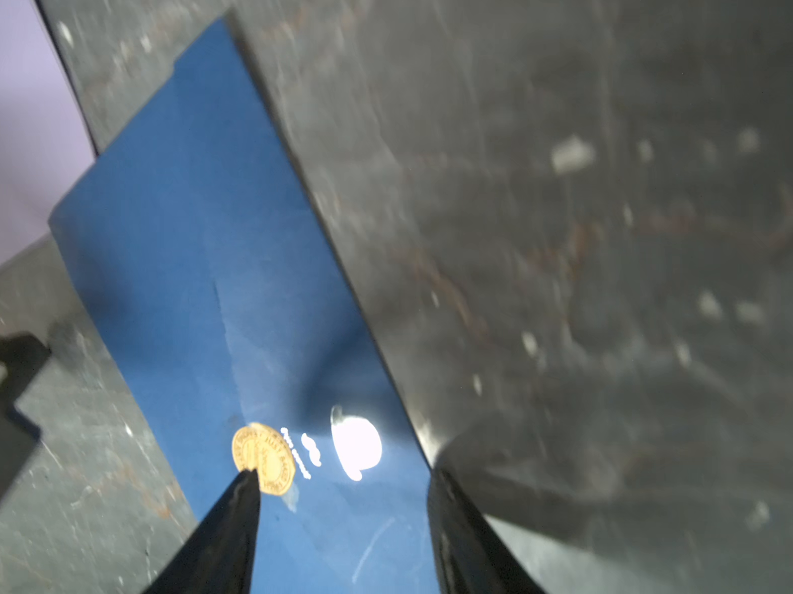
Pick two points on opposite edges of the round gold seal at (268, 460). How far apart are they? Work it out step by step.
True size ≈ 2.5 cm
Edges: (237, 431), (292, 482)
Size in the image = √((292 − 237)² + (482 − 431)²) = 75 px
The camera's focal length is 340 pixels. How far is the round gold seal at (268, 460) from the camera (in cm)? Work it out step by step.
Distance from the camera = focal length × true size / size in the image = 340 × 2.5 / 75 = 11.3 cm
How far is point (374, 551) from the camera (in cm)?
10.9
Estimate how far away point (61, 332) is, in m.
0.149
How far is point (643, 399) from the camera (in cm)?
7.1
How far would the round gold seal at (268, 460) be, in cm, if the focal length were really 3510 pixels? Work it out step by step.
Distance from the camera = focal length × true size / size in the image = 3510 × 2.5 / 75 = 117.0 cm
